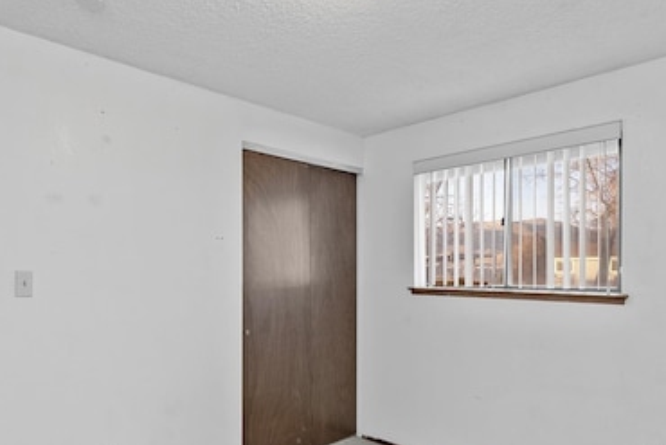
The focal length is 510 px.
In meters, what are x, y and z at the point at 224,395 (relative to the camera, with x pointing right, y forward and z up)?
(-0.65, 2.87, -1.02)

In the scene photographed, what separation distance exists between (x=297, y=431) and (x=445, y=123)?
2.30 meters

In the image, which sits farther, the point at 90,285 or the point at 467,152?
the point at 467,152

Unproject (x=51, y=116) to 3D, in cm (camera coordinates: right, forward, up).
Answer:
(-128, 225, 48)

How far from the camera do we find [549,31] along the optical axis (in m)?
2.49

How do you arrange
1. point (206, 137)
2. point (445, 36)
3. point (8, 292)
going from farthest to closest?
point (206, 137) → point (445, 36) → point (8, 292)

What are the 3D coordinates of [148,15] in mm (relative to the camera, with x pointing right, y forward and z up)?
(-762, 2115, 833)

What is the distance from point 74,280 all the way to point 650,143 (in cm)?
289

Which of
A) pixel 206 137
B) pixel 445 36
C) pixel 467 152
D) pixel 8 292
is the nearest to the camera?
pixel 8 292

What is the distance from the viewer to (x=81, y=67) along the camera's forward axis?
2387mm

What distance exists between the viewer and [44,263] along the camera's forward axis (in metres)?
2.15

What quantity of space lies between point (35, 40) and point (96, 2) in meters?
0.48

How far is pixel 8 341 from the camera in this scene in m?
2.01

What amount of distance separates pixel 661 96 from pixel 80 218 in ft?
9.43

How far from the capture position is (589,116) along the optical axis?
3038 mm

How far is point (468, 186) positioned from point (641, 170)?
0.95 metres

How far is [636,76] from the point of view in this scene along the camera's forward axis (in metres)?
2.91

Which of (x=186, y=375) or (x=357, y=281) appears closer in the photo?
(x=186, y=375)

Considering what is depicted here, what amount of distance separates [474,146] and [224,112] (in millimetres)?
1591

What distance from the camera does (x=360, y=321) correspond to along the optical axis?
397 centimetres

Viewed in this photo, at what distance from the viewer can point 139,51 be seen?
243 centimetres

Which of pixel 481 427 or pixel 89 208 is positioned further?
pixel 481 427

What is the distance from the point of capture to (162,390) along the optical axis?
8.38 feet
